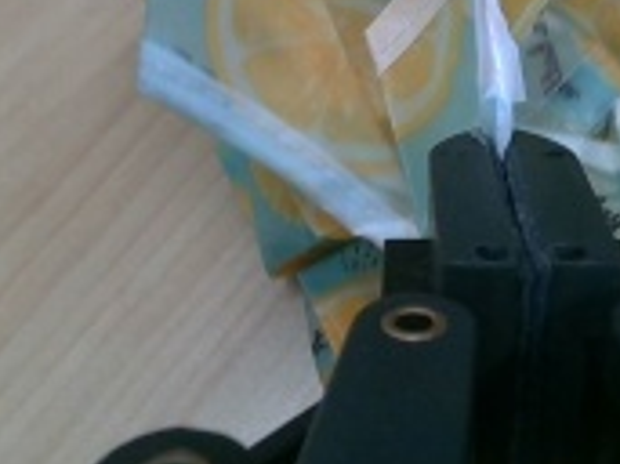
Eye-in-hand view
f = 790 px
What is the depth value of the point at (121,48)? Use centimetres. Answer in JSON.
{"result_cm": 24.5}
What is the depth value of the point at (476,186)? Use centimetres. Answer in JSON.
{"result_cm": 9.2}
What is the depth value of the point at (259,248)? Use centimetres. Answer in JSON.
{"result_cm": 21.2}
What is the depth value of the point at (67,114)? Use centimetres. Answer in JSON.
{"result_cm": 23.9}
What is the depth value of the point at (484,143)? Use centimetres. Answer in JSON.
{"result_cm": 10.9}
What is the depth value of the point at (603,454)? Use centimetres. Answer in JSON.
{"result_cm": 7.8}
